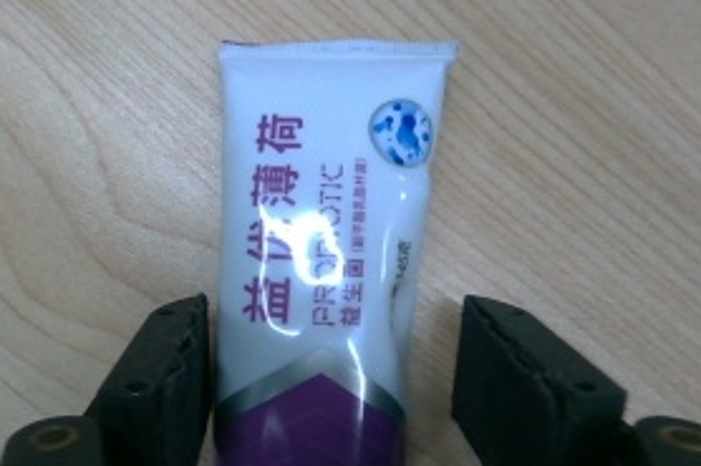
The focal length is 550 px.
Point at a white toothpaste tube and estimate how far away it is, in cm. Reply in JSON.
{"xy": [331, 104], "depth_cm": 10.0}
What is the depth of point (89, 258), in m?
0.112
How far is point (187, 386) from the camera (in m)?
0.077
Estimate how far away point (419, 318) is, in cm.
11.1
